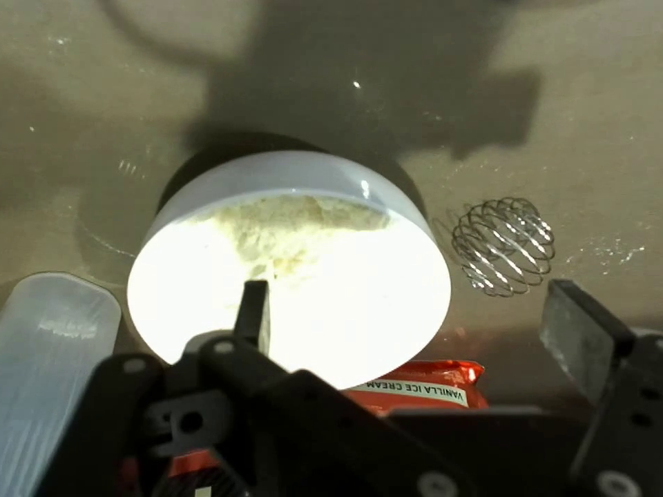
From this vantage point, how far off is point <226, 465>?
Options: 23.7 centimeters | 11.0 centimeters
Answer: 11.0 centimeters
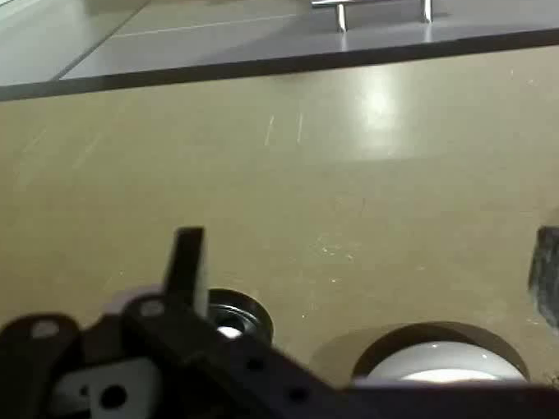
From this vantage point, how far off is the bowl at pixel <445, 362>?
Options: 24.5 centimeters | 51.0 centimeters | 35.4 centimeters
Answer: 51.0 centimeters
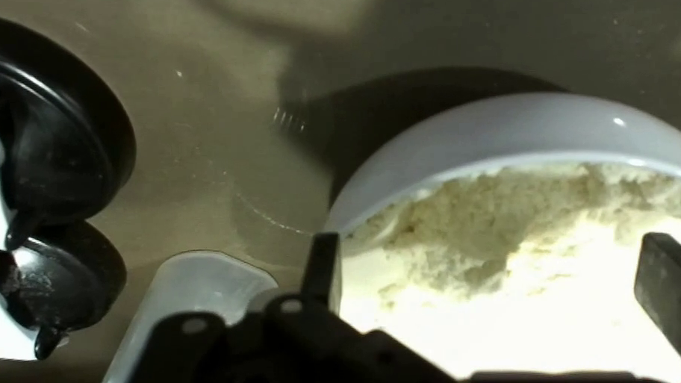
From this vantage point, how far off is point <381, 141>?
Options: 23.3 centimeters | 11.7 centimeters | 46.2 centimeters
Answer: 23.3 centimeters
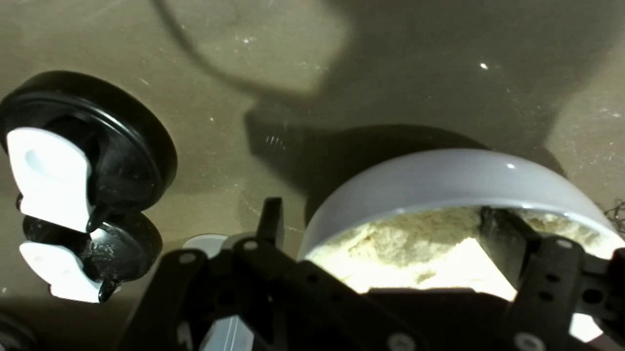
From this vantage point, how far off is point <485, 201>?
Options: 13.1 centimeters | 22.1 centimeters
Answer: 13.1 centimeters
